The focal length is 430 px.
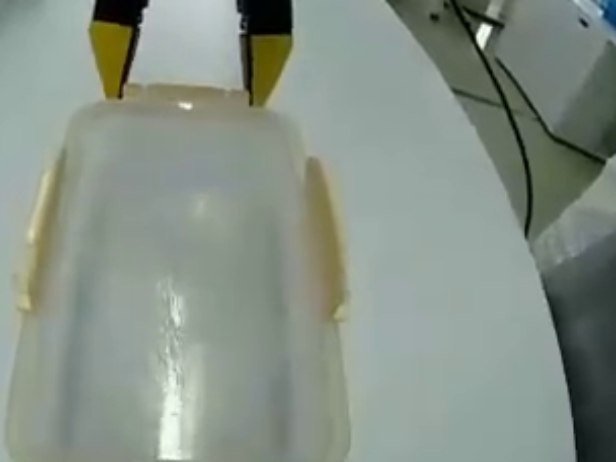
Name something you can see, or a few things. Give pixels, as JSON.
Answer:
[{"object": "black cable", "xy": [501, 94]}, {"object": "container", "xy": [183, 309]}]

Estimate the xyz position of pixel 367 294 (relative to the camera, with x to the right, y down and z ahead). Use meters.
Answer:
(0.035, 0.035, 0.247)

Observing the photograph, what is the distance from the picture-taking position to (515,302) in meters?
0.280

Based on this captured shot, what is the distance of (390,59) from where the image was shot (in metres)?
0.432

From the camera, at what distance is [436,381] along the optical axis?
227 millimetres

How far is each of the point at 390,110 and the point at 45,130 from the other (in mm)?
281

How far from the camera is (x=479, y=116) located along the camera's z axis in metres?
2.080

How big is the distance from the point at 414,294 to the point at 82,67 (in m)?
0.315

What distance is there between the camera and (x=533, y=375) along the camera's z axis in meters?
0.250

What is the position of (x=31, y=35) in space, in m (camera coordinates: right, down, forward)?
(-0.260, -0.217, 0.342)

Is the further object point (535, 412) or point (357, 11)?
point (357, 11)

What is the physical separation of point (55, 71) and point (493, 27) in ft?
11.521

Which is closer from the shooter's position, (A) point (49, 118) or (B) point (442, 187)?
(A) point (49, 118)

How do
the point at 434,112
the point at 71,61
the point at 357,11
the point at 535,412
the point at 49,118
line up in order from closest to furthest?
the point at 535,412 → the point at 49,118 → the point at 71,61 → the point at 434,112 → the point at 357,11

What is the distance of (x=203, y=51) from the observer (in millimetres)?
360

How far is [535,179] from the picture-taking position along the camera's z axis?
1901mm

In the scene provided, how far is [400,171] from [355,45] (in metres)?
0.189

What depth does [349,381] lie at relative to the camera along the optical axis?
212 millimetres
